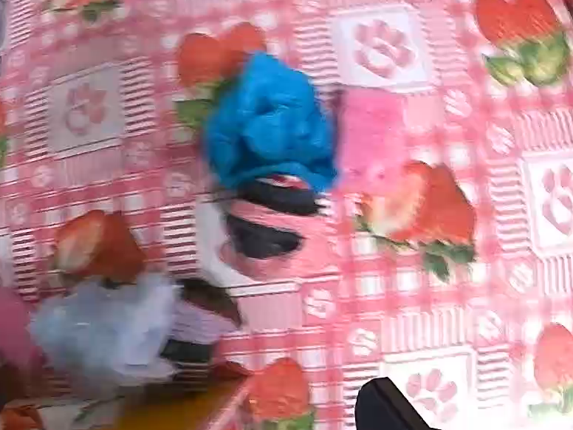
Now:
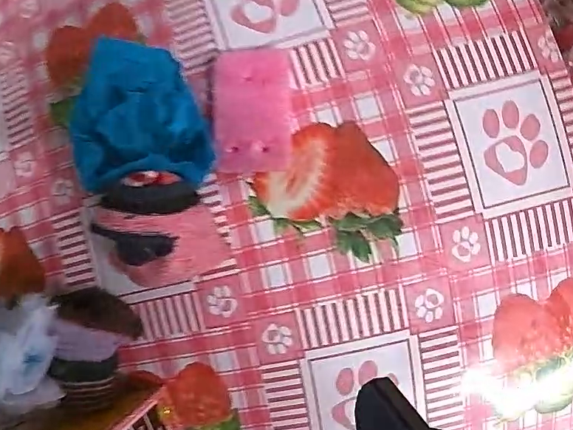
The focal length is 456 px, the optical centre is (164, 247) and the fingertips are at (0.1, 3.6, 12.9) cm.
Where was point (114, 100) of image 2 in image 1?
[263, 109]
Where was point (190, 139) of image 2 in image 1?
[325, 155]
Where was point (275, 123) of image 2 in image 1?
[390, 155]
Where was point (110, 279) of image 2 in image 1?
[215, 272]
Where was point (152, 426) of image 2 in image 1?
[246, 411]
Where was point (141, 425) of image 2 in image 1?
[240, 408]
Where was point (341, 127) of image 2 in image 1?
[437, 167]
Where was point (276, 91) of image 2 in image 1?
[391, 128]
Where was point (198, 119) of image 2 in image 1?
[329, 139]
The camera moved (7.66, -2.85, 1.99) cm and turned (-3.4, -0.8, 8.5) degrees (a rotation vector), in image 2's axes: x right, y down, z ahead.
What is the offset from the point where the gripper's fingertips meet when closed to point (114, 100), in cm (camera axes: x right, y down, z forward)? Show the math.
In image 1: (263, 109)
Lens distortion: small
Corrected for the turn = (263, 109) rotated by (3.4, 0.8, -8.5) degrees = (248, 64)
Shift in x = 248 - 114 = 134 px
Pixels from centre = 248 - 164 = 84 px
Depth = (focal length * move right - pixels from centre * move ahead) / shift = (456 * 7.66 - 84 * 1.99) / 134 = (3492.96 - 167.16) / 134 = 3325.8 / 134 = 24.8 cm
Right of the camera ~ -2.8 cm
Down from the camera ~ -8.3 cm
From the fingertips = (right, down, depth) - fingertips = (-2.8, -8.3, 24.8) - (0.1, 3.6, 12.9) = (-2.9, -11.9, 11.9) cm
Between the fingers? no
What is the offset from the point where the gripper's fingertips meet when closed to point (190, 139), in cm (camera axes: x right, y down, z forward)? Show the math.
In image 1: (325, 155)
Lens distortion: small
Corrected for the turn = (325, 155) rotated by (3.4, 0.8, -8.5) degrees = (317, 102)
Shift in x = 317 - 190 = 127 px
Pixels from centre = 317 - 164 = 153 px
Depth = (focal length * move right - pixels from centre * move ahead) / shift = (456 * 7.66 - 153 * 1.99) / 127 = (3492.96 - 304.47) / 127 = 3188.49 / 127 = 25.1 cm
Right of the camera ~ 1.5 cm
Down from the camera ~ -6.1 cm
From the fingertips = (right, down, depth) - fingertips = (1.5, -6.1, 25.1) - (0.1, 3.6, 12.9) = (1.4, -9.7, 12.2) cm
Between the fingers? no
